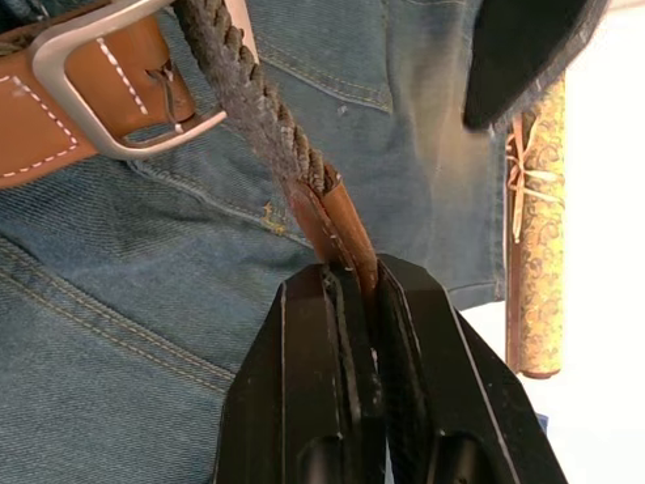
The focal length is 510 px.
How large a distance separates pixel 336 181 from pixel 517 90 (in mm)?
43

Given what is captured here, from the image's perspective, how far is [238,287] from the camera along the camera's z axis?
0.734ft

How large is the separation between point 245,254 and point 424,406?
0.172m

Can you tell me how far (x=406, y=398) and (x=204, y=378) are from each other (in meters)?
0.162

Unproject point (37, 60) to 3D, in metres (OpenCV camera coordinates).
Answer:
(-0.057, -0.036, 0.101)

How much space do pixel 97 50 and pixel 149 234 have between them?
0.093m

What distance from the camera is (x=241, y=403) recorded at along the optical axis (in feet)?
0.205

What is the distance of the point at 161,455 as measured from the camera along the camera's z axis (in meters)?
0.199

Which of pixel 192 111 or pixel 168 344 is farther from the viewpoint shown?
pixel 168 344

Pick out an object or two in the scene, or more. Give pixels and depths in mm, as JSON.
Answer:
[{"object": "belt", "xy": [276, 141], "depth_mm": 87}]

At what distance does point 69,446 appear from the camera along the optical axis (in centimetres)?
17.4

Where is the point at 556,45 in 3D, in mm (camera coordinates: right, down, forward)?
(42, -35, 93)

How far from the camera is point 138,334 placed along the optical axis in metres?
0.190

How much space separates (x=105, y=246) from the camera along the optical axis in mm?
177

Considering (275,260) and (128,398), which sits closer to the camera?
(128,398)

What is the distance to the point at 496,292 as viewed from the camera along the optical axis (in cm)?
53.3

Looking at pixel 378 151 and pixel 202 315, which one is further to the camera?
pixel 378 151

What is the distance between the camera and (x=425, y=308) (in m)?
0.072
